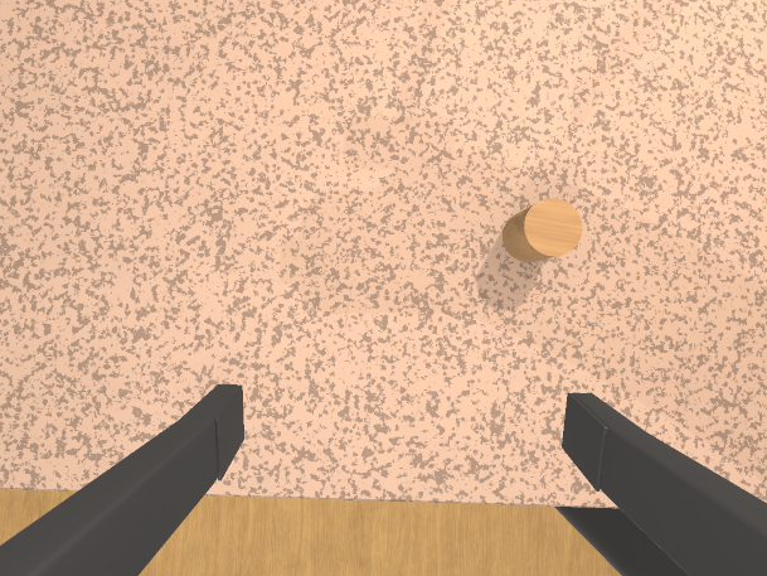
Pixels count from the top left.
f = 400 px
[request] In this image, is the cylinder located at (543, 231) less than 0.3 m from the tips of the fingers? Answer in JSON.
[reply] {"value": true}
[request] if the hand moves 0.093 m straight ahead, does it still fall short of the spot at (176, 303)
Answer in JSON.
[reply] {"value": true}
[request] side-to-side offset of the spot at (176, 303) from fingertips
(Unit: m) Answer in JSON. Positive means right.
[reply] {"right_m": -0.136}
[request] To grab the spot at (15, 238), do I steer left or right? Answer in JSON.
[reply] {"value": "left"}
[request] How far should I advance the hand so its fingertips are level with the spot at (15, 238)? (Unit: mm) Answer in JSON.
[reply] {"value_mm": 149}
